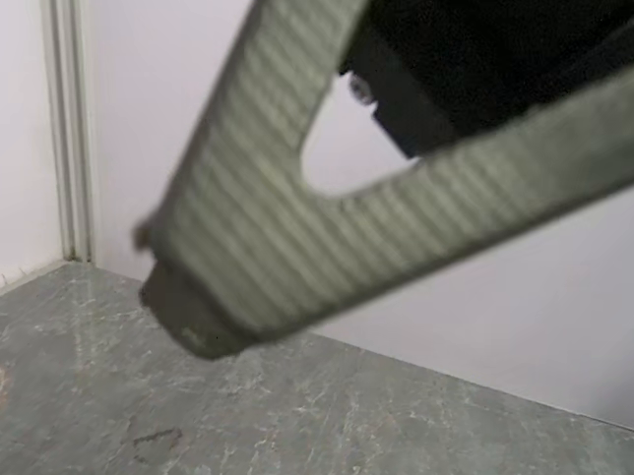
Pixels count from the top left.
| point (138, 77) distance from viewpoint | 77 centimeters |
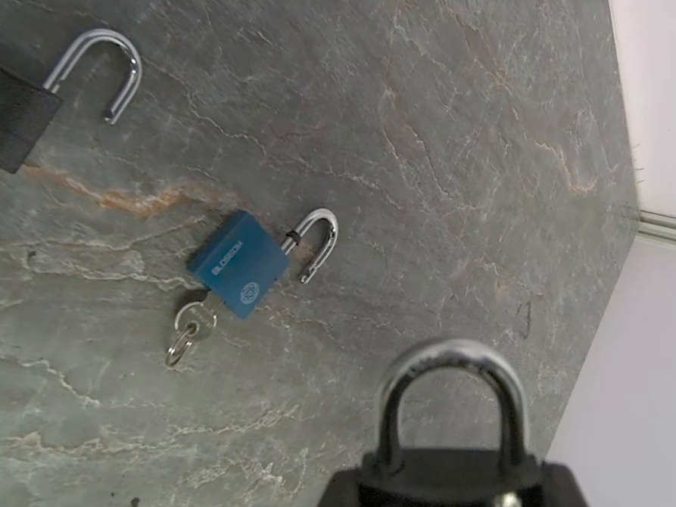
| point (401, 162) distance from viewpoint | 33 centimeters |
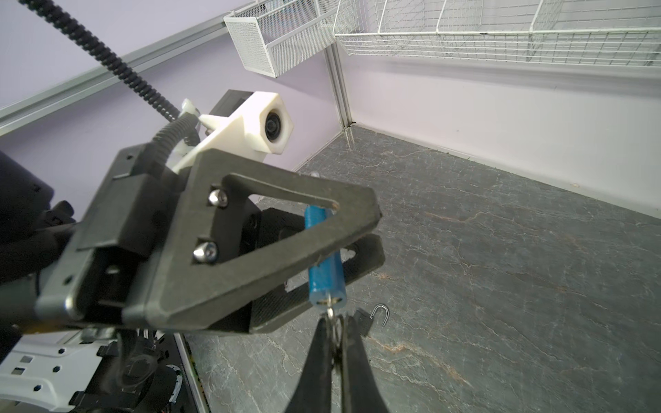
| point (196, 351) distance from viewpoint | 44 centimeters |
